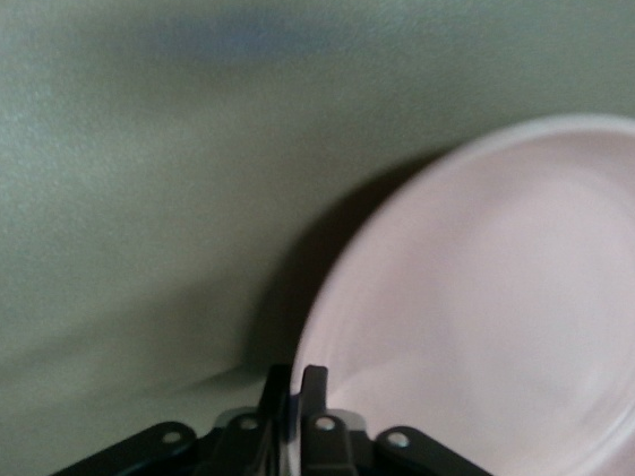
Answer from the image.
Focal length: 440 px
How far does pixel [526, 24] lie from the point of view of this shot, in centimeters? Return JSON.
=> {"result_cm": 14.7}
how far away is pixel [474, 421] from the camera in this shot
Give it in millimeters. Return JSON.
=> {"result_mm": 188}
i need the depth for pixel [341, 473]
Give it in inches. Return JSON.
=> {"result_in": 3.7}
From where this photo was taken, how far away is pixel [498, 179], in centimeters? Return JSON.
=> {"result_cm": 15.7}
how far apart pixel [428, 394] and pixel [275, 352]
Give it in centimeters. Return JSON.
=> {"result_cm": 6.7}
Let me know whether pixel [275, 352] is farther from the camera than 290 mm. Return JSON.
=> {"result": false}
